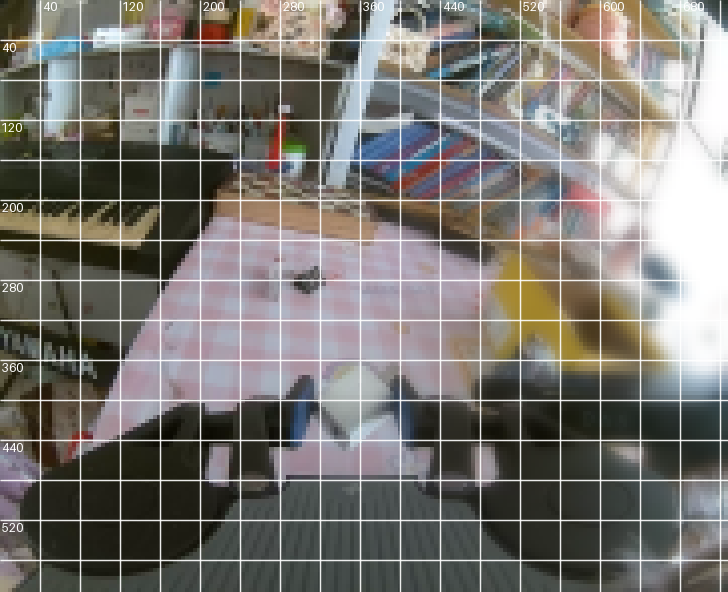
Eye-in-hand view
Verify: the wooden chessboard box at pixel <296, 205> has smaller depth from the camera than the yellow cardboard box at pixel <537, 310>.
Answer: no
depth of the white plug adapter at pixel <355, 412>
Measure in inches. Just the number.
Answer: 5.1
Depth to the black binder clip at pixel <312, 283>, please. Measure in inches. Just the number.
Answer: 17.2
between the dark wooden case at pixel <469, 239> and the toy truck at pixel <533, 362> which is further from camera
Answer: dark wooden case
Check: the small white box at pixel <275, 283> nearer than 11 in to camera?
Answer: no
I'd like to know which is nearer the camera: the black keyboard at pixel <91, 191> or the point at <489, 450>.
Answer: point at <489, 450>
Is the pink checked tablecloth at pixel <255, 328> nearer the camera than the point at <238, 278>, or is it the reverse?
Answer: pink checked tablecloth at pixel <255, 328>
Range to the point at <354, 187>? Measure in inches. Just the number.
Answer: 28.3
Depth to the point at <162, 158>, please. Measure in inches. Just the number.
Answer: 22.4
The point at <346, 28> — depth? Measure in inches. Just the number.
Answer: 20.8
